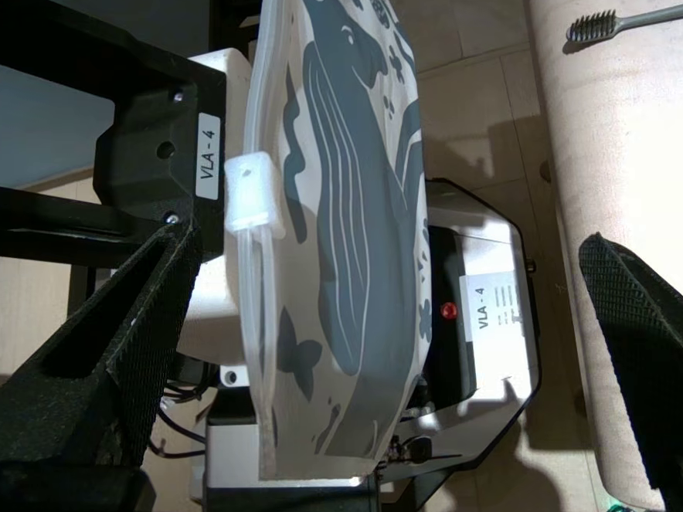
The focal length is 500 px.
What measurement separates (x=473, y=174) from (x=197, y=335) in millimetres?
883

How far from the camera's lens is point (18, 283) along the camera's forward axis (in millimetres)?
1470

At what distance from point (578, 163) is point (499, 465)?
795 mm

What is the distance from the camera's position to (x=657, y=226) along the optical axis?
9.36 inches

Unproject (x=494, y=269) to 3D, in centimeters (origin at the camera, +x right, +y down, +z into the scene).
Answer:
(23.2, 1.9, 75.0)

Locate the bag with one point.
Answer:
(334, 249)

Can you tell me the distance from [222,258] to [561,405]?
0.86 metres

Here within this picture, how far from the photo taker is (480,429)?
2.330 feet

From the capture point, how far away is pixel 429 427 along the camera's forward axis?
29.11 inches

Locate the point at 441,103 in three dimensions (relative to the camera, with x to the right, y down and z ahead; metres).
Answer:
(0.224, -0.341, 1.108)

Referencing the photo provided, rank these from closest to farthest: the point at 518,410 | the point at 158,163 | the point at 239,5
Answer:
the point at 158,163, the point at 239,5, the point at 518,410

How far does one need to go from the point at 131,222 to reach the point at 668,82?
0.27 metres

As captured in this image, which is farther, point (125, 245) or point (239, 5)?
point (239, 5)

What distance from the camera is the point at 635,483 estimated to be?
0.23 metres

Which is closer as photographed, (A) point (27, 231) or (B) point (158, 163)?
(A) point (27, 231)

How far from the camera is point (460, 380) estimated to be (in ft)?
2.41

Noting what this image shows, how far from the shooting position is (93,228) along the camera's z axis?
181 mm

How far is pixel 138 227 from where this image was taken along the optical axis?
19.5 cm
